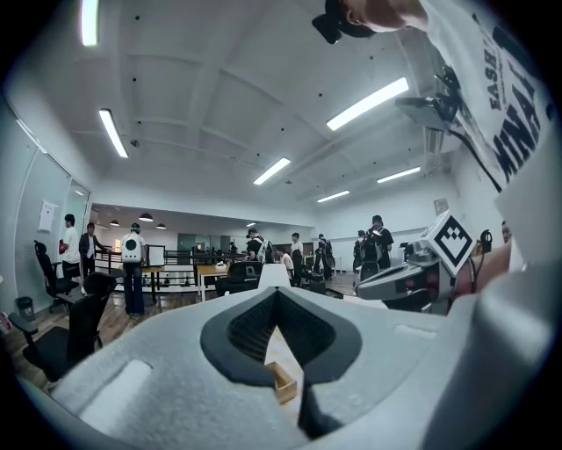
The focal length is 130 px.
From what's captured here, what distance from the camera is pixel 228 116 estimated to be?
2.175m

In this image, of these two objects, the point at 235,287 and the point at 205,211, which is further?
the point at 205,211

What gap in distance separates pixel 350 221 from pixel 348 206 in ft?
2.175

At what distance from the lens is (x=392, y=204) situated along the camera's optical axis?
12.530 ft

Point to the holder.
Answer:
(283,382)

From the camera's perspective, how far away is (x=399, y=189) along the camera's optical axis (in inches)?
142.13

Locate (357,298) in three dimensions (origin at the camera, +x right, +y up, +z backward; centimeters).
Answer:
(67.2, -63.8, -93.2)

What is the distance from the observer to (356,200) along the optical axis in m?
4.835

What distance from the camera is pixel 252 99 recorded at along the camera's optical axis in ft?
6.149

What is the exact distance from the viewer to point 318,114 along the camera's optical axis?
2102 millimetres

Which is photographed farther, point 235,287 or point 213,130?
point 213,130

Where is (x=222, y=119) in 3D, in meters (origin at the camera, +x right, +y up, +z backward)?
(-1.140, 2.143, -2.218)

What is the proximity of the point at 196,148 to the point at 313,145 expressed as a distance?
8.535 feet

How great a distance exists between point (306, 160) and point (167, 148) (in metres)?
3.650

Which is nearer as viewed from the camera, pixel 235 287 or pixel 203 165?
pixel 235 287

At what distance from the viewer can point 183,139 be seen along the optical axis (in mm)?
2488

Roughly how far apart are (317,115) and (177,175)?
370.1 centimetres

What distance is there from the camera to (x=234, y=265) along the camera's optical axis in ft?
3.425
